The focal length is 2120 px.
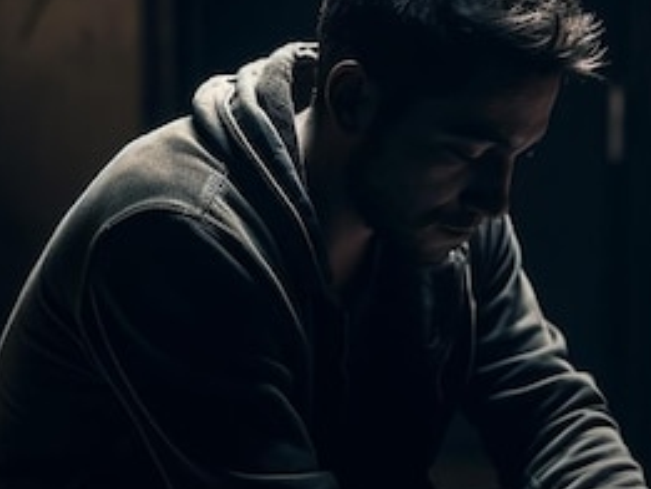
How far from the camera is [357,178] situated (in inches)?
95.5

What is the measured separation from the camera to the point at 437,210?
2.41 metres

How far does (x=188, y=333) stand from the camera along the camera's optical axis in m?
2.27

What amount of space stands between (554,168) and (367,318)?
3367mm

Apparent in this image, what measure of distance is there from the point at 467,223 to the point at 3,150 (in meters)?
4.04

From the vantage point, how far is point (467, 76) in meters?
2.33

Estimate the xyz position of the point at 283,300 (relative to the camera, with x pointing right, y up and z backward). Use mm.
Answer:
(-46, -62, -2328)

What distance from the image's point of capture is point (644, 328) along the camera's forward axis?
5.75 meters

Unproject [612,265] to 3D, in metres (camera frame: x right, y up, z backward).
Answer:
(0.80, -0.06, -5.85)

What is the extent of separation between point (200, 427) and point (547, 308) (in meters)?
3.81

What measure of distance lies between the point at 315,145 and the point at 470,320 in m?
0.38

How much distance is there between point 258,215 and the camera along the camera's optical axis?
237cm

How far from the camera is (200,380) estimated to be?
7.40ft

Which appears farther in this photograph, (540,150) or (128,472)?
(540,150)

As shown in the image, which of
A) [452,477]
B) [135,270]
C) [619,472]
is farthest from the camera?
[452,477]

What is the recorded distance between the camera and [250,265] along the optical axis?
2.31 m

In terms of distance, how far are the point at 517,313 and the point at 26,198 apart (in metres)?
3.63

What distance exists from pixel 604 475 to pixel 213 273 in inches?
26.6

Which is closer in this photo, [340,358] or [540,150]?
[340,358]

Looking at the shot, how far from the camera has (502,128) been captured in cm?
236

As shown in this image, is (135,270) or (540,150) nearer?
(135,270)

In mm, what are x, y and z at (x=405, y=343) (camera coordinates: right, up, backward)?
(98, -122, -2616)

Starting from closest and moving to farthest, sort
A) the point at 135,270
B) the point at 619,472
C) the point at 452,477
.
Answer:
the point at 135,270 → the point at 619,472 → the point at 452,477
